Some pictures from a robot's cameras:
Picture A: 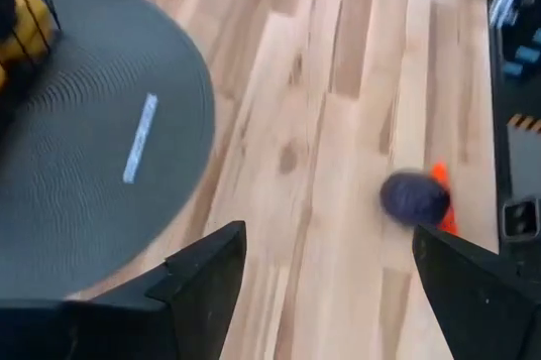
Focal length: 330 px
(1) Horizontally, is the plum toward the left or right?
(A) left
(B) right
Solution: B
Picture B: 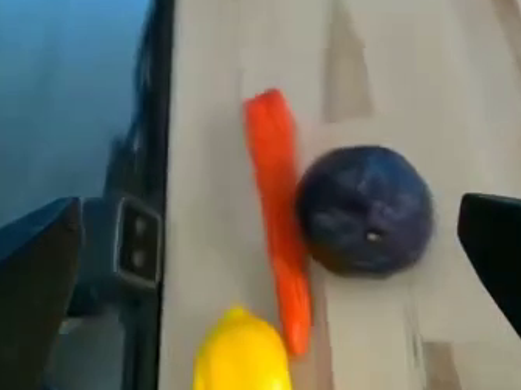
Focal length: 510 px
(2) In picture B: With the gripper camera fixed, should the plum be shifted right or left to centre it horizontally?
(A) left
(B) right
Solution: A
